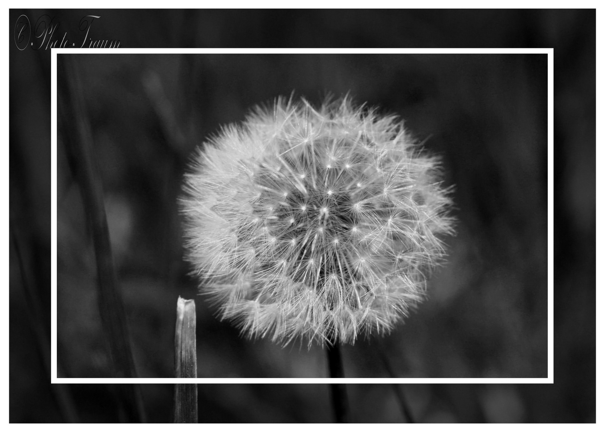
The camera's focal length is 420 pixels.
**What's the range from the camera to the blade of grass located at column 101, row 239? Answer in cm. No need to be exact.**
approx. 8 cm

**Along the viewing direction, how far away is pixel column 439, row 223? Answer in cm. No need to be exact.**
approx. 8 cm

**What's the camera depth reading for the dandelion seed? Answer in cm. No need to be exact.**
approx. 7 cm

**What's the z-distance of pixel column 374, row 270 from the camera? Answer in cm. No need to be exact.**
approx. 7 cm

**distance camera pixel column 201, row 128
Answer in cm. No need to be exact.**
approx. 8 cm

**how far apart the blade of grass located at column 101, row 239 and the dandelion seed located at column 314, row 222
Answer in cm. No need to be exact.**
approx. 4 cm

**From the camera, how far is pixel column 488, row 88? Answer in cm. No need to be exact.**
approx. 8 cm

